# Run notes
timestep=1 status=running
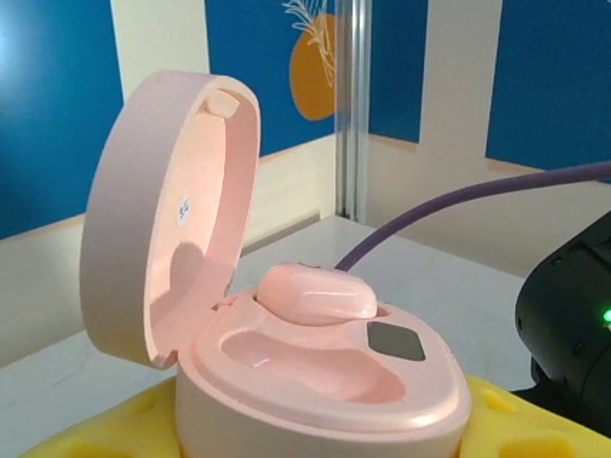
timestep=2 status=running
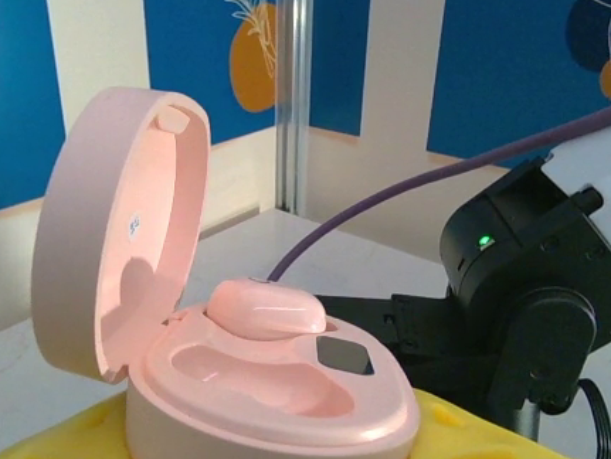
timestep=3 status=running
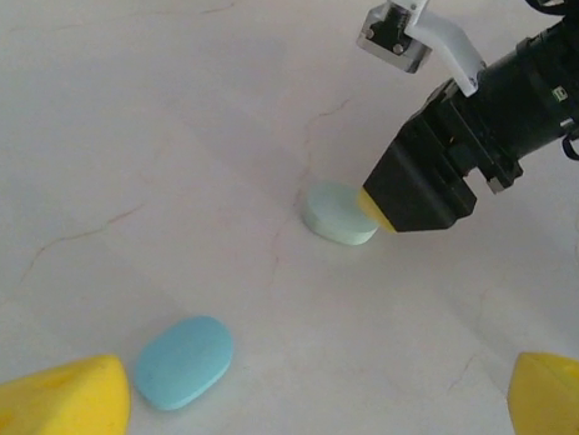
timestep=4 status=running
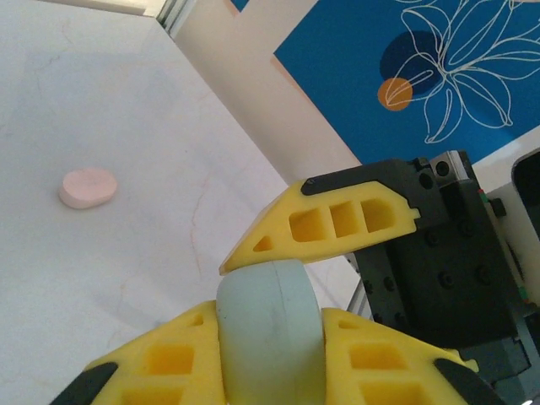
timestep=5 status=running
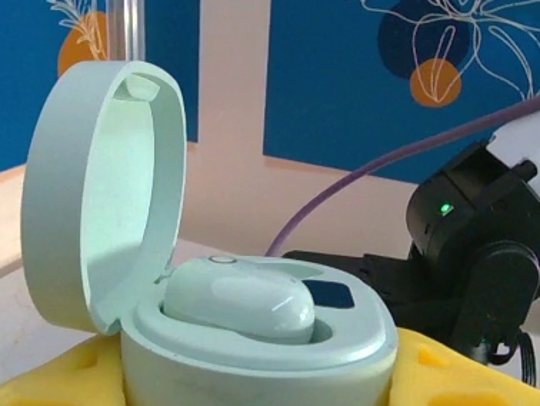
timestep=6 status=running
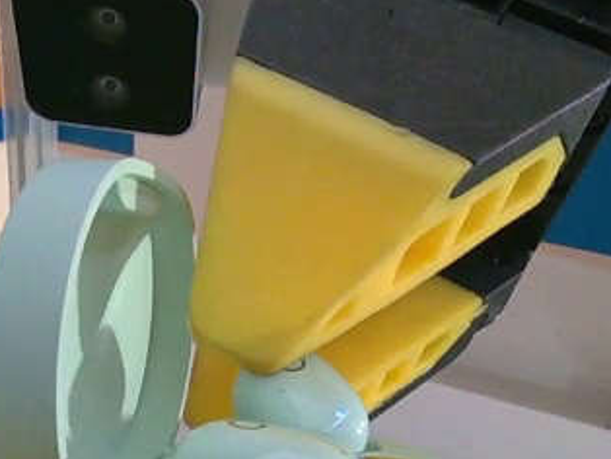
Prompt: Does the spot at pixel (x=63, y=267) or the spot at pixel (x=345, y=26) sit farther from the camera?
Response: spot at pixel (x=345, y=26)

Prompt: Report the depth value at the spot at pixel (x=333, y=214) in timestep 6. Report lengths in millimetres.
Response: 98

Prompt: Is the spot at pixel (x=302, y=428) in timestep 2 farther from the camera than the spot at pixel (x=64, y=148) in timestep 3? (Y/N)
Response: N

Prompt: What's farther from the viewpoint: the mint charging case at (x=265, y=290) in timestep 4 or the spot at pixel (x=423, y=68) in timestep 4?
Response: spot at pixel (x=423, y=68) in timestep 4

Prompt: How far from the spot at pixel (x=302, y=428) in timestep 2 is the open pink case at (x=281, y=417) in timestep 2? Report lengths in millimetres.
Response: 3

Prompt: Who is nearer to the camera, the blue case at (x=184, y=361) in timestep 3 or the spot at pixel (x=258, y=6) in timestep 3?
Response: blue case at (x=184, y=361) in timestep 3

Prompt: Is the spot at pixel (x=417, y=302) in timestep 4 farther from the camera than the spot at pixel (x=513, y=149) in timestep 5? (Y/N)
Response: N

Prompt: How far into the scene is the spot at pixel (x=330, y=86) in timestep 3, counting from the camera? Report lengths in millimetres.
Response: 476

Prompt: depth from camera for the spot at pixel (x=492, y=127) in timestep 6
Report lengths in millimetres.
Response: 103

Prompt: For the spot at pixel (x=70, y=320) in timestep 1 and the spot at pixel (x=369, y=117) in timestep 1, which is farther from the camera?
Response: spot at pixel (x=369, y=117) in timestep 1

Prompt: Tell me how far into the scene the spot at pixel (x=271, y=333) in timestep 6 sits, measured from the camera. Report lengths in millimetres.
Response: 99

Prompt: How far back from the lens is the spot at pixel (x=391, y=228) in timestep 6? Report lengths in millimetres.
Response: 96

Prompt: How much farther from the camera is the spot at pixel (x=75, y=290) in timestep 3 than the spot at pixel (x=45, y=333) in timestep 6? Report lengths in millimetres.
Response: 238

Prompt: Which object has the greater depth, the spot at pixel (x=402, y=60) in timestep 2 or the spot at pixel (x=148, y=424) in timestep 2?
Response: spot at pixel (x=402, y=60) in timestep 2

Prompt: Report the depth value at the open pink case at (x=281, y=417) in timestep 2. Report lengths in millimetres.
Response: 63

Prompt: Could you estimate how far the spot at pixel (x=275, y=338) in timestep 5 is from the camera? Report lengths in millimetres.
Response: 76

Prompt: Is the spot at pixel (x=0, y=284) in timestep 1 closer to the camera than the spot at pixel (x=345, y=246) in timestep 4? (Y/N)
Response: N

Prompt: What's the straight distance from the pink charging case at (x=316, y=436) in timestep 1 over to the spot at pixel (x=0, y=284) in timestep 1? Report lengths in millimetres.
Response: 615

